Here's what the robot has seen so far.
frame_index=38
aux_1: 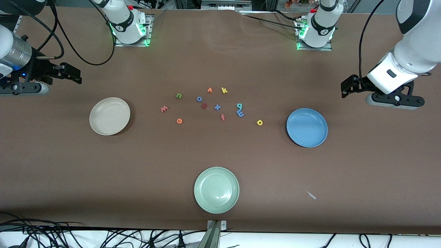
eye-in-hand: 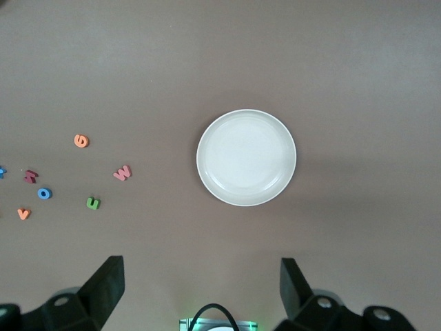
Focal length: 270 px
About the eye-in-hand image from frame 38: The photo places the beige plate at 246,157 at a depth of 0.548 m.
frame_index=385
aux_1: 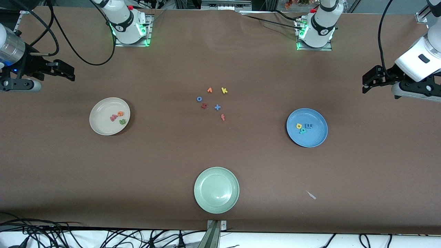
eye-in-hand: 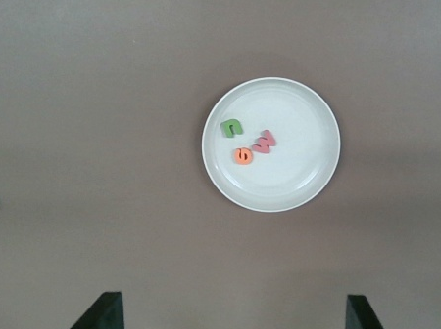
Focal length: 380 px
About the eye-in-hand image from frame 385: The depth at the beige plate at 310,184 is 0.570 m.
